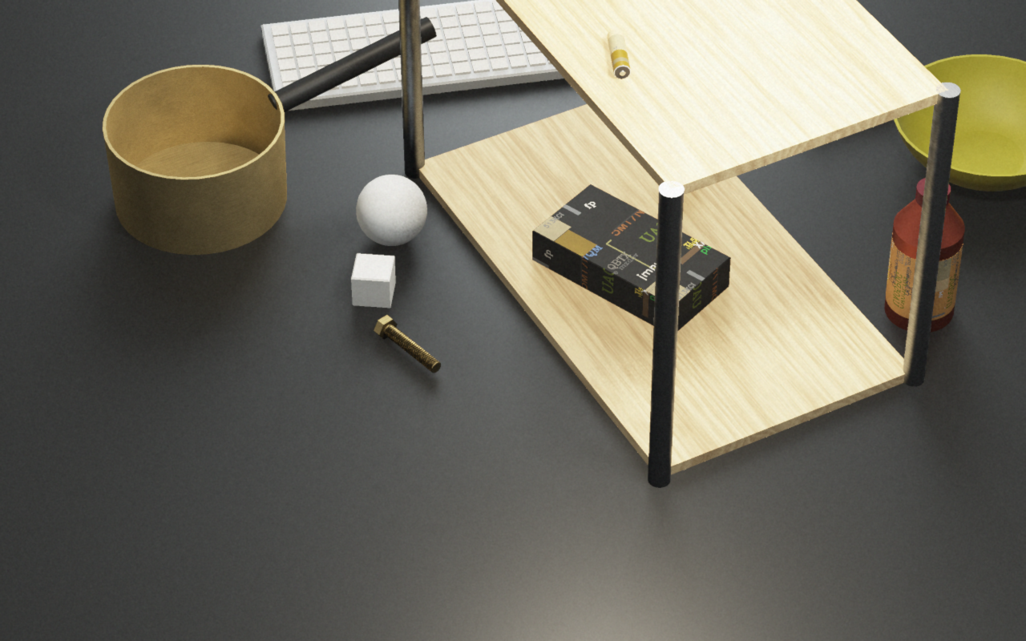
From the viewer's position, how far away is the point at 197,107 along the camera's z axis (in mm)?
2896

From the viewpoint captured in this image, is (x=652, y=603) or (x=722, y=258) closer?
(x=652, y=603)

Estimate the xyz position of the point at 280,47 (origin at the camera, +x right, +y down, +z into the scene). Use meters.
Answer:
(-0.235, -0.275, 3.015)

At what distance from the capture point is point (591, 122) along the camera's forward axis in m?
2.933

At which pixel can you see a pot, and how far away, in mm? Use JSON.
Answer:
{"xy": [210, 141], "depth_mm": 2924}

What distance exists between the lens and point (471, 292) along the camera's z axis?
2.769 meters

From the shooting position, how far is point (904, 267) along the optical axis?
268.3cm

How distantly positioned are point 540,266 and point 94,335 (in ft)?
1.364

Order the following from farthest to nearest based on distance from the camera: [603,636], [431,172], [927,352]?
[431,172]
[927,352]
[603,636]

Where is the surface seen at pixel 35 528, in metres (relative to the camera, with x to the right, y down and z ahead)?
(-0.407, 0.178, 2.553)

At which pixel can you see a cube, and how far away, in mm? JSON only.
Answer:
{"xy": [373, 280], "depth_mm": 2731}

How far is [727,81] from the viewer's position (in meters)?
2.467

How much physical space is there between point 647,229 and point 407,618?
0.483 m

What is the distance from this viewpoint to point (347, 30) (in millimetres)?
3038

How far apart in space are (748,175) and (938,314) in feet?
0.895

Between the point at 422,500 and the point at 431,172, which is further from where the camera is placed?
the point at 431,172

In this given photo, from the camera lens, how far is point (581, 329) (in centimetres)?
271.6

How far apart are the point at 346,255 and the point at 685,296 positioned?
334 millimetres

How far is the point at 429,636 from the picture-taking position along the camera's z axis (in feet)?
8.078
